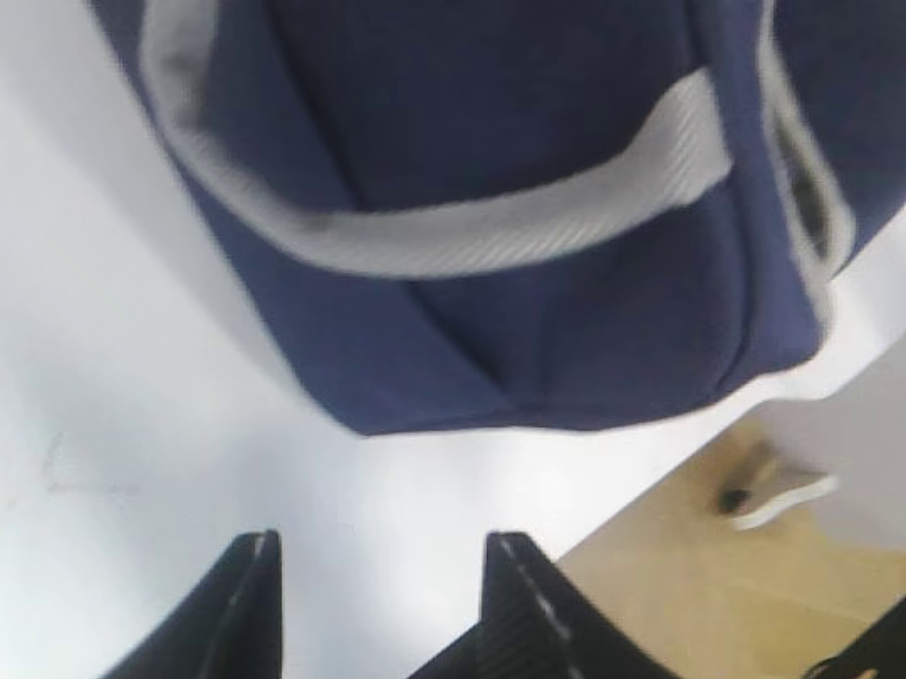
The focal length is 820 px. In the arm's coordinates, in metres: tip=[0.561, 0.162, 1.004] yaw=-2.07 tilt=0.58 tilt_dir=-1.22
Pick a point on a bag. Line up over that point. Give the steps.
Bag: pixel (546, 213)
Going straight down, the gripper lands at: (153, 485)
Error right in the image ≈ 0.051 m
Error up in the image ≈ 0.069 m
Image right, in the arm's axes = (cos(yaw), sin(yaw)) = (cos(-2.07), sin(-2.07)) = (-0.479, -0.878)
Image up, in the arm's axes = (-sin(yaw), cos(yaw)) = (0.878, -0.479)
Move = error right × image right + error up × image up = 0.051 × (-0.479, -0.878) + 0.069 × (0.878, -0.479) = (0.036, -0.078) m
Goal = tip + move = (0.561, 0.162) + (0.036, -0.078) = (0.597, 0.084) m
Length of the move = √(0.036² + (-0.078)²) = 0.086 m
Already lined up (within 0.02 m)? 0.086 ≥ 0.02, so no
